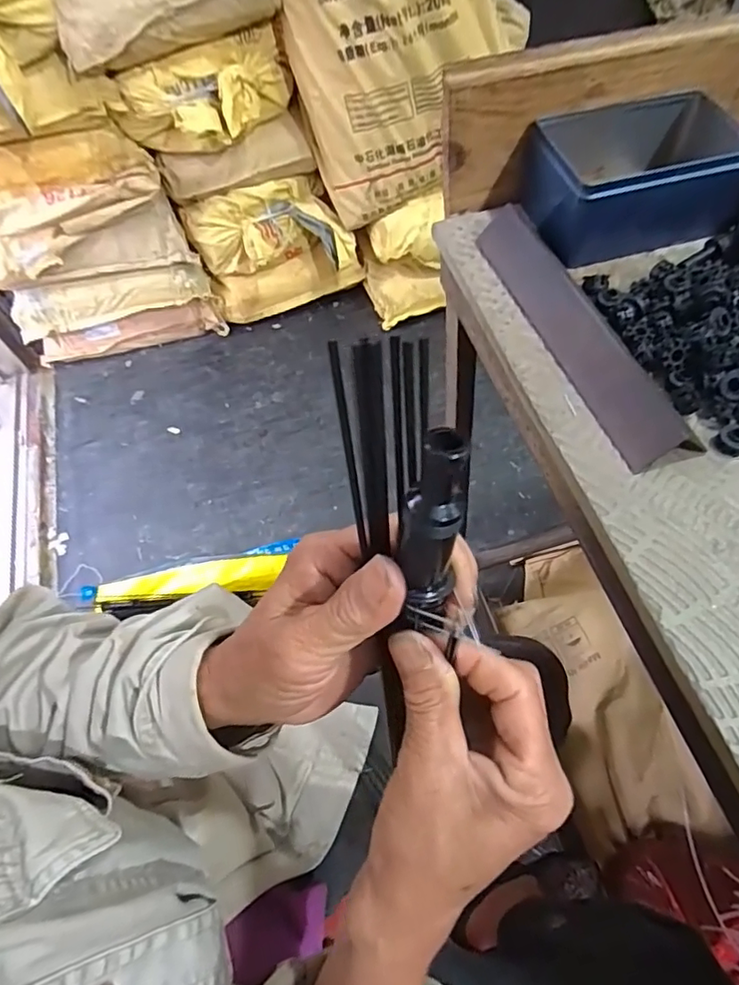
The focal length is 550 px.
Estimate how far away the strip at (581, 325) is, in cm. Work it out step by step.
Edges: (493, 214), (666, 457)
Physical size ≈ 20.4 cm
Apparent size = √((666 − 493)² + (457 − 214)²) = 298 px
Depth = focal length × physical size / apparent size = 550 × 20.4 / 298 = 37.7 cm
